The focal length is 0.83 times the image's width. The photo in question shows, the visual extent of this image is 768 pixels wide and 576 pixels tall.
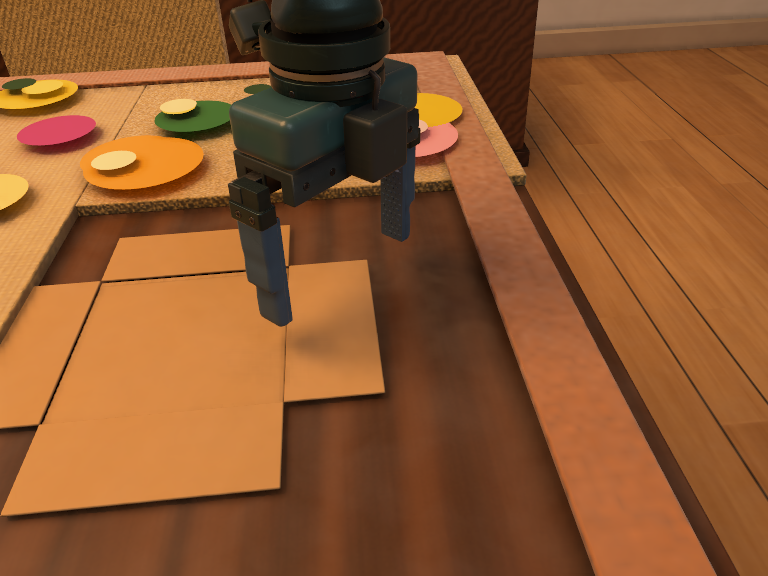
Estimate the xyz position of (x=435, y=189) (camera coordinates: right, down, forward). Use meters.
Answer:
(0.046, -0.089, 0.581)

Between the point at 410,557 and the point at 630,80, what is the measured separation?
3100 millimetres

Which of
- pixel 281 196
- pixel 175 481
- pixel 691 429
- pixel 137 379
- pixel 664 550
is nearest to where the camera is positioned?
pixel 664 550

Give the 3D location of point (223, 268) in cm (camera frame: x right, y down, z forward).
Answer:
(-12.2, -1.5, 48.9)

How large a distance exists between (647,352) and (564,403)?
4.246 ft

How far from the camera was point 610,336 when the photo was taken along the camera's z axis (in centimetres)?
158.0

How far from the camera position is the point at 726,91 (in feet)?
9.294

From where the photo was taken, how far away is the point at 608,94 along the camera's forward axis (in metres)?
2.849

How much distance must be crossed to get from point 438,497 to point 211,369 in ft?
0.542

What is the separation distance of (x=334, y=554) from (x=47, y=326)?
26.6 centimetres

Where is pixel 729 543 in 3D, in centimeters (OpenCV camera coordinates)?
(61.0, 45.1, 113.7)

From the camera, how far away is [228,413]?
372mm

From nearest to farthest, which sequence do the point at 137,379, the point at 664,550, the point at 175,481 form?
the point at 664,550
the point at 175,481
the point at 137,379

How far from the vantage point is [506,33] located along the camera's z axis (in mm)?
2048

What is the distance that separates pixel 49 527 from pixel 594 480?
0.270 metres

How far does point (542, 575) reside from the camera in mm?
294

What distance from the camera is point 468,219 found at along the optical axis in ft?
1.674

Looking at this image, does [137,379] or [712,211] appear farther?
[712,211]

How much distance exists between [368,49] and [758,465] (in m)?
1.288

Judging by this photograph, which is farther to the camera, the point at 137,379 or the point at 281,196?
the point at 281,196

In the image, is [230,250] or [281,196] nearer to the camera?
[230,250]

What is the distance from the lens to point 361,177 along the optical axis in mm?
357

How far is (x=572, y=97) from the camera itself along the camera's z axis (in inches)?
111.58
